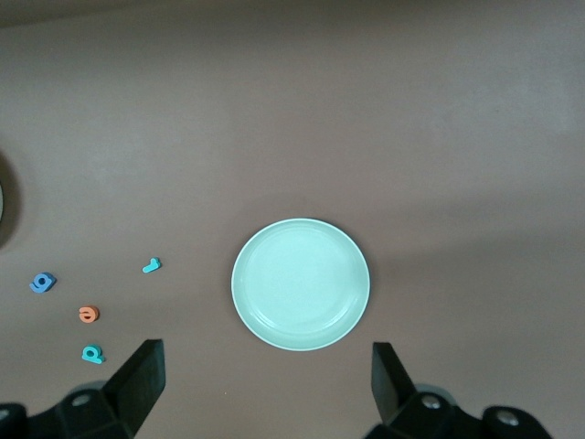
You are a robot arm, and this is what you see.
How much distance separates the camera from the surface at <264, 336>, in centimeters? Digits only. 52.6
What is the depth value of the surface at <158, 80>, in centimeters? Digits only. 49.1
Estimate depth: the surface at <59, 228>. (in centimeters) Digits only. 52.4
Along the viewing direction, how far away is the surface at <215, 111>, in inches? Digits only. 19.5
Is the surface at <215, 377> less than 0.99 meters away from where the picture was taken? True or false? True
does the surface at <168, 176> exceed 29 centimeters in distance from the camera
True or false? True
